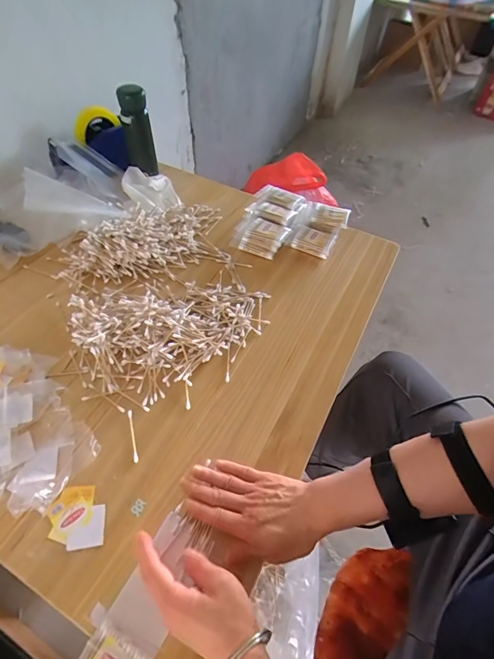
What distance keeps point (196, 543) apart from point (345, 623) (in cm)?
22.1

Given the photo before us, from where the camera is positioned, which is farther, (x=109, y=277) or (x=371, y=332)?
(x=371, y=332)

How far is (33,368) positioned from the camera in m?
0.546

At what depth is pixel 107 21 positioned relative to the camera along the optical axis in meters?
0.921

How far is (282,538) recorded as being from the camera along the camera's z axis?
389mm

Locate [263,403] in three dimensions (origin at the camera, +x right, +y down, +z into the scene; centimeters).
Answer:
(2.5, 11.4, 54.5)

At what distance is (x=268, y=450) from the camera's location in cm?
49.9

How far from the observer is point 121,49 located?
980 millimetres

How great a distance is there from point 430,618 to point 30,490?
0.488 m

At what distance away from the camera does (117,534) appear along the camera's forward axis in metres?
0.428

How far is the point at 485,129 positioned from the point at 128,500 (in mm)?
2343

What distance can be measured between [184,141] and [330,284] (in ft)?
2.929

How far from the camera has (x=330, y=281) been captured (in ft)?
2.385

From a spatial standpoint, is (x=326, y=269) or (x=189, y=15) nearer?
(x=326, y=269)

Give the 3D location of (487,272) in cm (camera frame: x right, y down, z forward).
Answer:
(101.0, -24.0, 148.2)

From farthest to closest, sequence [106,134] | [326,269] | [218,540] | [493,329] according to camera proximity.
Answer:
[493,329] > [106,134] > [326,269] > [218,540]

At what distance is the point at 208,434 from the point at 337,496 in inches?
8.01

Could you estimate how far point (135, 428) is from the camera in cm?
50.6

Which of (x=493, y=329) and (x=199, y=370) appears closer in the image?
(x=199, y=370)

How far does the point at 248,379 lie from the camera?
0.566 meters

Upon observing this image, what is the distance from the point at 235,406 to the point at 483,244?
1505mm

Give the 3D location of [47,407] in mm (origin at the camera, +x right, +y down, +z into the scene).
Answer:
(-287, 113, 510)

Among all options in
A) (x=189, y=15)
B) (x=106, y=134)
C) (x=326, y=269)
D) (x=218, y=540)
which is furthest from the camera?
(x=189, y=15)
